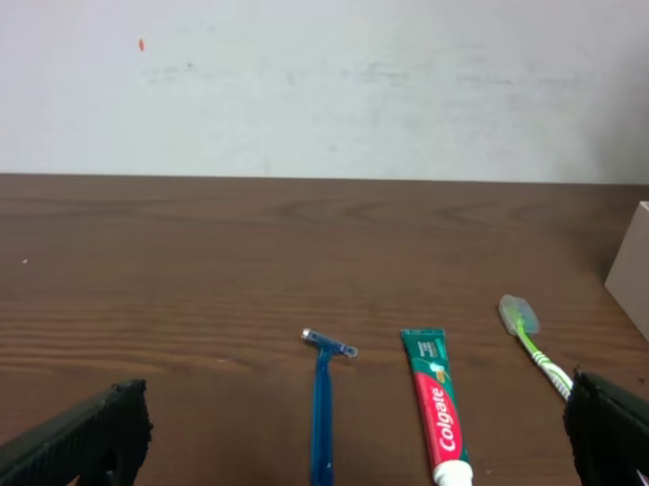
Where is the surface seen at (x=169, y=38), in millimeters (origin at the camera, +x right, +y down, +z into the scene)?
(-183, -243, 528)

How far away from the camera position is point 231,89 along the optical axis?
0.559 m

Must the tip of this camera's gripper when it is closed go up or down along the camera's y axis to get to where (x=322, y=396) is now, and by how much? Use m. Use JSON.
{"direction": "down", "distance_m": 0.071}

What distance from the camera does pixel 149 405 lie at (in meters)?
0.296

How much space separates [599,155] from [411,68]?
30.7cm

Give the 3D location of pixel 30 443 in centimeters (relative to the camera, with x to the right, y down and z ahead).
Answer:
(-4.4, 3.0, 6.8)

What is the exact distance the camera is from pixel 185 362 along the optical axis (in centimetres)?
32.9

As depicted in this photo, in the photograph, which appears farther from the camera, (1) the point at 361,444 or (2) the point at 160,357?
(2) the point at 160,357

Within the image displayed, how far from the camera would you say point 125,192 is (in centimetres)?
57.6

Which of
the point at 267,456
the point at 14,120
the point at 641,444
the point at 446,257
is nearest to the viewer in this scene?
the point at 641,444

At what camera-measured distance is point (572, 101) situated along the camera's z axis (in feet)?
1.854

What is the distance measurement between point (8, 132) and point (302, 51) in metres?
0.399

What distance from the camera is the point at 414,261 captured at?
44.9cm

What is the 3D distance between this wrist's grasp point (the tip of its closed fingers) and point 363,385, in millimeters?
227

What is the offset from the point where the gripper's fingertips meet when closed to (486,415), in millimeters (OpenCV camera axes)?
(105, 82, 194)

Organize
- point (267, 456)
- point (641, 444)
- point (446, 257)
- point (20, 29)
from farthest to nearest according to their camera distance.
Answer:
point (20, 29) > point (446, 257) > point (267, 456) > point (641, 444)

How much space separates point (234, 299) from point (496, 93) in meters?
0.424

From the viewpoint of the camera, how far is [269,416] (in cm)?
28.8

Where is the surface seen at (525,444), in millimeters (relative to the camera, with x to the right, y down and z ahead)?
(127, 128, 269)

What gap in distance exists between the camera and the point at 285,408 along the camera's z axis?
0.293 m

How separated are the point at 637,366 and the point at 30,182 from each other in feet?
2.314

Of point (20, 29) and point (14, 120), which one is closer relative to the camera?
point (20, 29)

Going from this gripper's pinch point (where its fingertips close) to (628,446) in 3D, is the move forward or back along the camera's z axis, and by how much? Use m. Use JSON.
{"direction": "back", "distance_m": 0.023}

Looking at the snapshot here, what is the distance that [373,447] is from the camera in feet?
0.881

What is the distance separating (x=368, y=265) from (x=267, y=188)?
0.710 ft

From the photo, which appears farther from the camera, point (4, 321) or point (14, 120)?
point (14, 120)

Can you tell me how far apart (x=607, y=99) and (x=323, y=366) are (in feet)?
1.740
